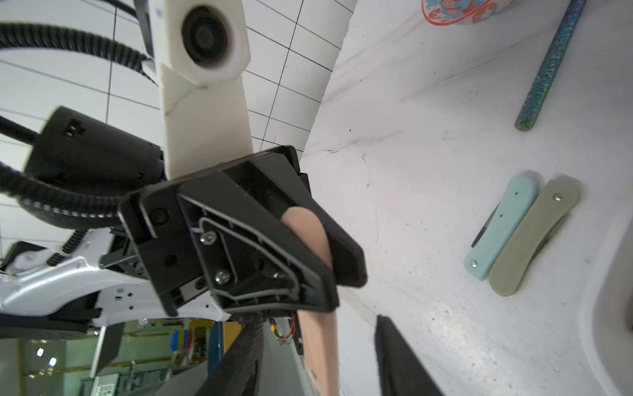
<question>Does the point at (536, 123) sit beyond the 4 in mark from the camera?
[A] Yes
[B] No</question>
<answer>A</answer>
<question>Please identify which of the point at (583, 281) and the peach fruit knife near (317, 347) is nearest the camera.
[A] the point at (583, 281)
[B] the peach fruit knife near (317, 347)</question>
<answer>B</answer>
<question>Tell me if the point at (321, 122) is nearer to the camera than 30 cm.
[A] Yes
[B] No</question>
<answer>B</answer>
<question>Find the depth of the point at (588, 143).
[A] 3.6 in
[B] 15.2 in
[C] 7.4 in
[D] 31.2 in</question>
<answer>C</answer>
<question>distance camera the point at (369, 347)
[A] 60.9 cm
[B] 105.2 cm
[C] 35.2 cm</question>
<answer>C</answer>
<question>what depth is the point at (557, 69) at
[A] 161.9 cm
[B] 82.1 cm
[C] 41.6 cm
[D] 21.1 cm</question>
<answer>D</answer>
